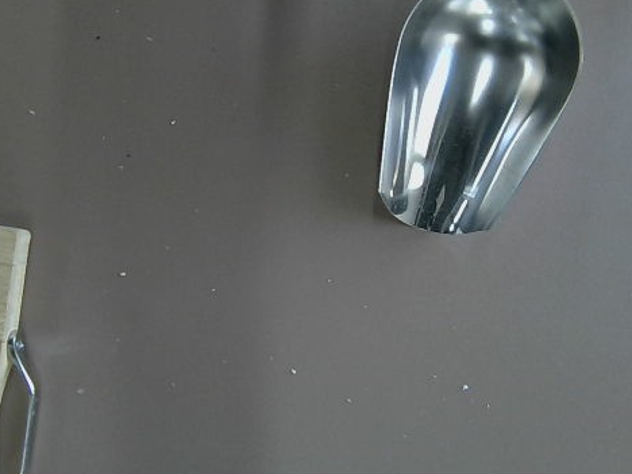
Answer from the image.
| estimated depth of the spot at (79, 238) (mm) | 376 |
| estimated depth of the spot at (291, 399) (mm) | 380 |
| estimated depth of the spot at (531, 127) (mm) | 341 |
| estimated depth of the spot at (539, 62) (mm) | 337 |
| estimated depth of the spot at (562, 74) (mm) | 333 |
